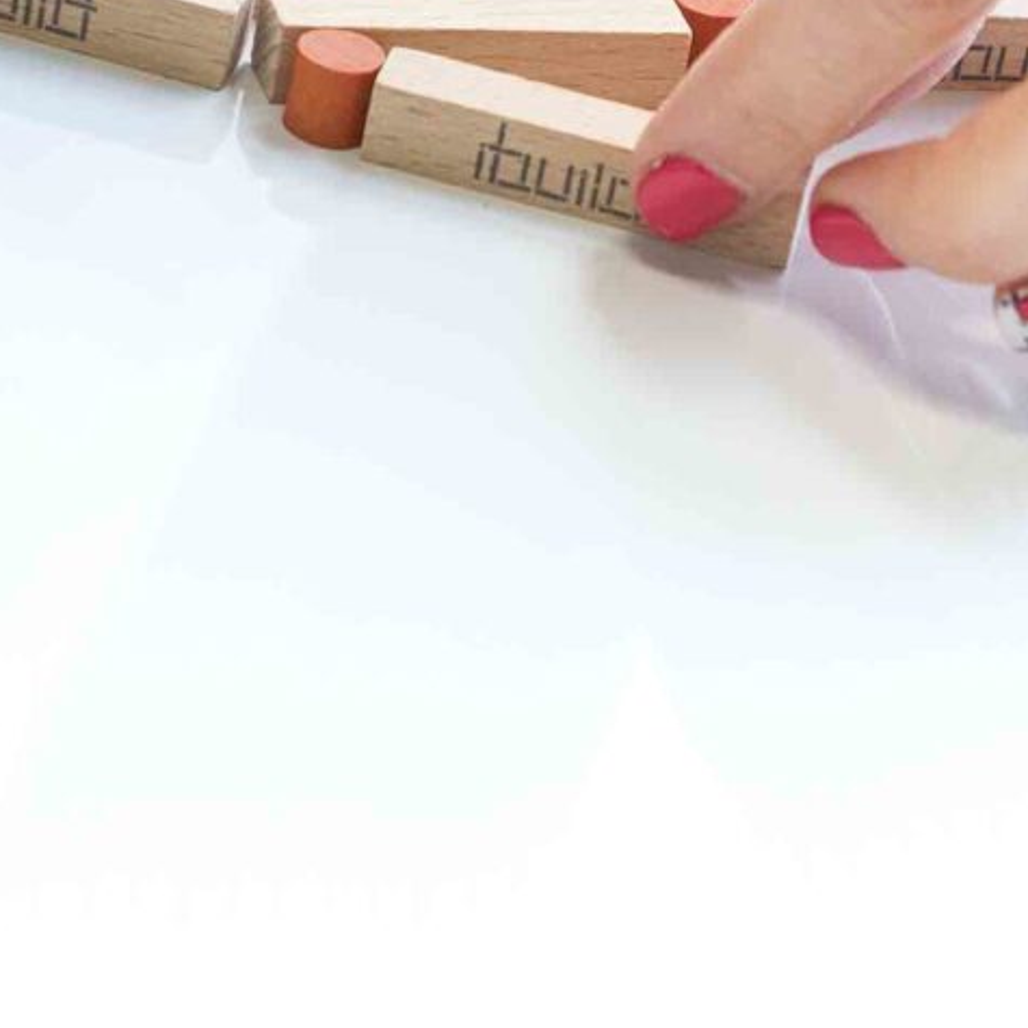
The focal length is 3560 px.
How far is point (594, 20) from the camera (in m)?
0.425
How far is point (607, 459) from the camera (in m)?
0.356
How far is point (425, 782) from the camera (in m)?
0.312
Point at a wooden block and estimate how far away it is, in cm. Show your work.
Position in the image: (537, 148)
Endpoints: (373, 91), (791, 236)
Size in pixels = sqrt((791 - 373)^2 + (236 - 91)^2) = 442 px
Actual size ≈ 5.0 cm
Depth = focal length * actual size / size in pixels = 3560 * 5.0 / 442 = 40.3 cm
